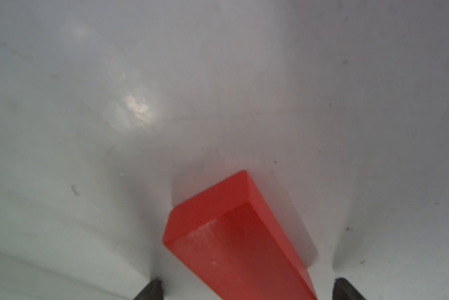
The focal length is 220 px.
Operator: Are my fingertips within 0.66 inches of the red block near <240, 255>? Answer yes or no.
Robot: No.
